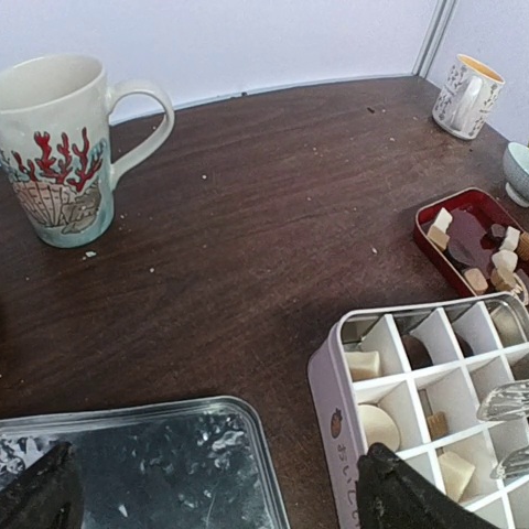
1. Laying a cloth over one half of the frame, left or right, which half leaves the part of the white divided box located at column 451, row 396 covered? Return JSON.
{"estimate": "right"}
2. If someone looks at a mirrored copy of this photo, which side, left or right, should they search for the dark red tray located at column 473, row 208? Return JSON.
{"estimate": "left"}
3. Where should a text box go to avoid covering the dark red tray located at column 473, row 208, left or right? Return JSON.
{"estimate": "left"}
